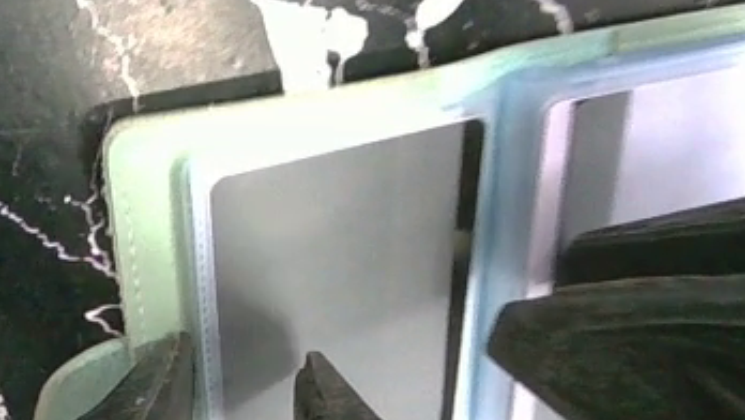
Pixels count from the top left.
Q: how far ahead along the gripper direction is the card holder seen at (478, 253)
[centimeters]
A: Approximately 2.5 centimeters.
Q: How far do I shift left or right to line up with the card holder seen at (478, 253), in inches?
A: 1.8 inches to the right.
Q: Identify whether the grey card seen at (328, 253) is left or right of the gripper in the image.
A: Right.
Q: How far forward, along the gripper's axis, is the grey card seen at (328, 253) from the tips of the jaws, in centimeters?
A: Approximately 1.6 centimeters.
